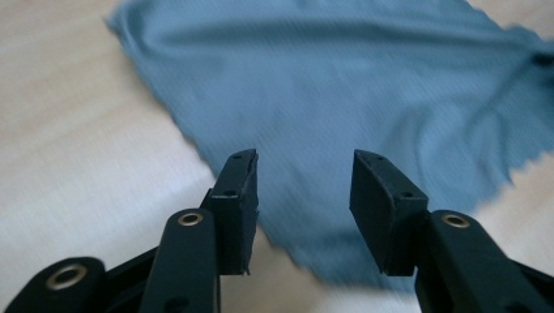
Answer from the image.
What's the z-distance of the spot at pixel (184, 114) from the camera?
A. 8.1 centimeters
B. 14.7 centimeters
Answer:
B
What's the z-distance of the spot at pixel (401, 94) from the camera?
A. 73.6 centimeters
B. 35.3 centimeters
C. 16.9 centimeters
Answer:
C
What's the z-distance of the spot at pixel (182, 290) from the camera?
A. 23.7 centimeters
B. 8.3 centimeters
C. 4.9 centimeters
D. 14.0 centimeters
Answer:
C
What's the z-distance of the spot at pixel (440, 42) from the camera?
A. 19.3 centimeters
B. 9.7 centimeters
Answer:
A
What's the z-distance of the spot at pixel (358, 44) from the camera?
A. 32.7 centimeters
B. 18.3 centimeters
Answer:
B
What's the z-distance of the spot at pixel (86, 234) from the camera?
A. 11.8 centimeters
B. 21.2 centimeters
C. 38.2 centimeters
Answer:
A
